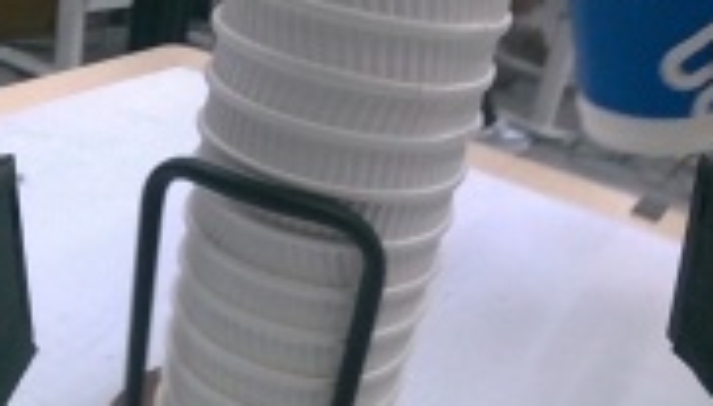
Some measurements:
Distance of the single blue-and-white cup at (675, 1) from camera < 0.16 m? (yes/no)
no

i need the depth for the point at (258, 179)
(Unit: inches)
I'd estimate 8.5 in.

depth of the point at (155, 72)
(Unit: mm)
I'd say 693 mm.

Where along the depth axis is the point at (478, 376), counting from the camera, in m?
0.392 m.

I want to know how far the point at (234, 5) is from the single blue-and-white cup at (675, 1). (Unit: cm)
About 16.2 cm.

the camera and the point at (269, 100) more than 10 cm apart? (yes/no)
yes

